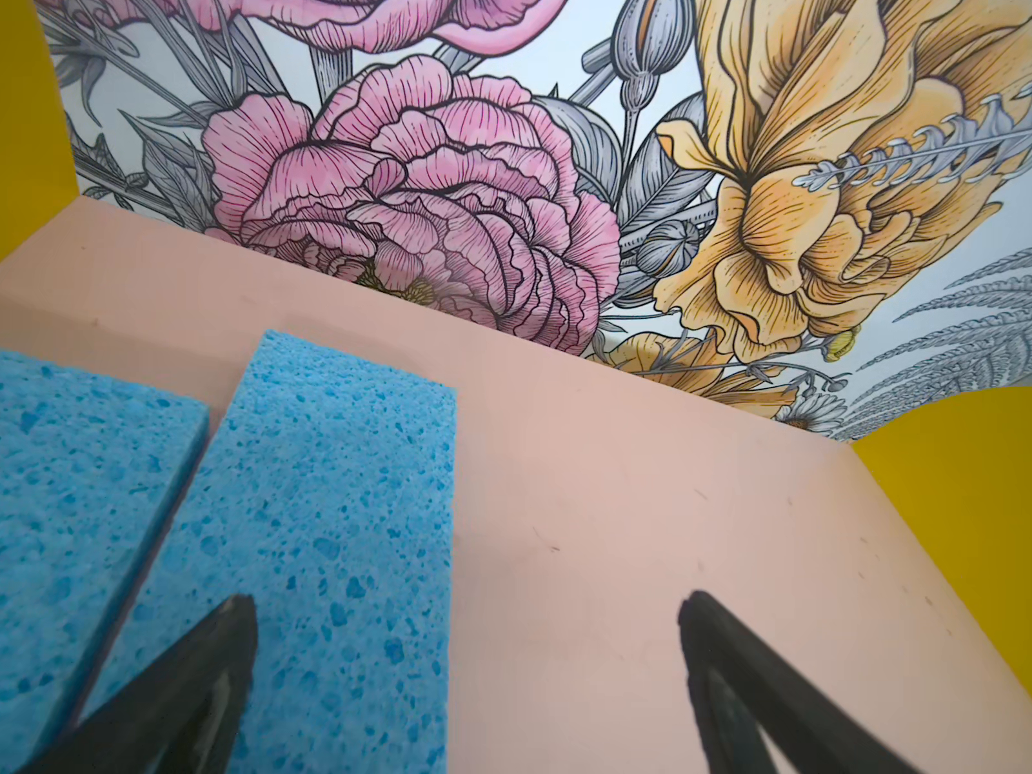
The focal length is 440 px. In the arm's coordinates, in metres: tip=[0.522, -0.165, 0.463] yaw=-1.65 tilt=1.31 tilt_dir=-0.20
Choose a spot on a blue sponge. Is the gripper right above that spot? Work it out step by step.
Blue sponge: pixel (312, 522)
Spot straight below the gripper: (423, 662)
Gap right in the picture ≈ -0.035 m
Gap up in the picture ≈ 0.028 m
Picture right, in the arm's axes = (cos(yaw), sin(yaw)) = (cos(-1.65), sin(-1.65)) = (-0.079, -0.997)
Picture up, in the arm's axes = (-sin(yaw), cos(yaw)) = (0.997, -0.079)
Move = gap right * picture right + gap up * picture up = -0.035 * (-0.079, -0.997) + 0.028 * (0.997, -0.079) = (0.031, 0.033) m
New position = tip + move = (0.522, -0.165) + (0.031, 0.033) = (0.553, -0.132) m
Length of the move = sqrt(0.031^2 + 0.033^2) = 0.045 m
Lined up (within 0.02 m)? 0.045 >= 0.02, so no
